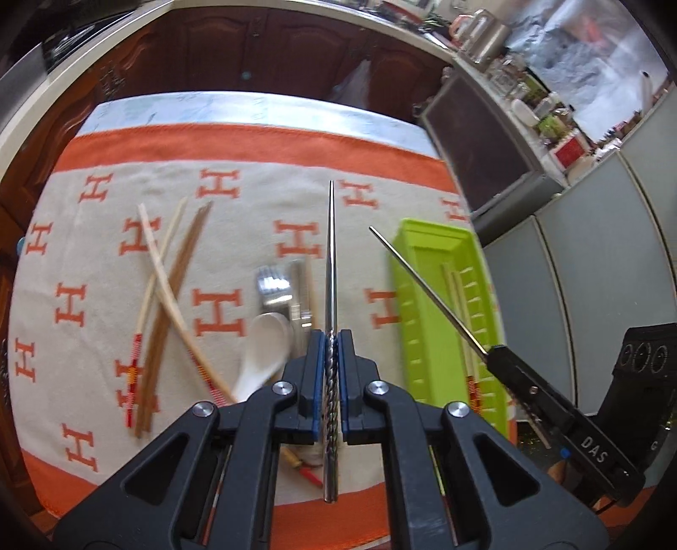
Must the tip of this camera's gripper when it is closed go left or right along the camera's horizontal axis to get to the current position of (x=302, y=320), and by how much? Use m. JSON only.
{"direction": "left", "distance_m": 0.026}

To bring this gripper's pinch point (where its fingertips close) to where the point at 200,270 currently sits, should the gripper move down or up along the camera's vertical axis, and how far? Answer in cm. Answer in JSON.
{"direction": "up", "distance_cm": 3.0}

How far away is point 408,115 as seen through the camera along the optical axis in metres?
1.011

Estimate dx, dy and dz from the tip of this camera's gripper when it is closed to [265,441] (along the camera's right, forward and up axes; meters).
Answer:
(-0.017, -0.075, -0.011)

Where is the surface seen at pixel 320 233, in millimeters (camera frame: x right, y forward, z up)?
(-12, 286, 36)

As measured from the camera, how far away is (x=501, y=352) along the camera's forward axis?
126mm

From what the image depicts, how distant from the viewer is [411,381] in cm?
23.9

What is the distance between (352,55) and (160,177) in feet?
2.875

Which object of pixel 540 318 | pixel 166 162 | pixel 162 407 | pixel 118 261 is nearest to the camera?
pixel 162 407

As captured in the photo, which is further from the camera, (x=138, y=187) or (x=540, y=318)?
(x=540, y=318)

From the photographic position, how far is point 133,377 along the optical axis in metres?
0.165

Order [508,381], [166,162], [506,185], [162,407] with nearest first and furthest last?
[508,381] → [162,407] → [166,162] → [506,185]

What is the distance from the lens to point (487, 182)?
679mm

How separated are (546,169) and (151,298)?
0.827 meters

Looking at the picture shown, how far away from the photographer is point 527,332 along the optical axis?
0.539 meters

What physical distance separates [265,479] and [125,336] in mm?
220

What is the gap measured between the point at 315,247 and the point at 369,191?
0.120 metres

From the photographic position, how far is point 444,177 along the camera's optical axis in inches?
16.31

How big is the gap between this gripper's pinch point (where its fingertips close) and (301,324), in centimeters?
10.8

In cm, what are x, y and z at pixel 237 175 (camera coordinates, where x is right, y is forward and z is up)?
(-11.2, 28.2, 10.8)

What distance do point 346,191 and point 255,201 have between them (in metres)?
0.117

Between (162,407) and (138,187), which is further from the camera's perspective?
(138,187)

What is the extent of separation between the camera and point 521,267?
1.907 ft

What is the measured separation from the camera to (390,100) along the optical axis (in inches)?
36.89

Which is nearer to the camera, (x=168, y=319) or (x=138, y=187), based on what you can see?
(x=168, y=319)

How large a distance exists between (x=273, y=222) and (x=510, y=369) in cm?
25.2

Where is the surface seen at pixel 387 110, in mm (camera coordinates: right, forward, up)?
(247, 987, 687)
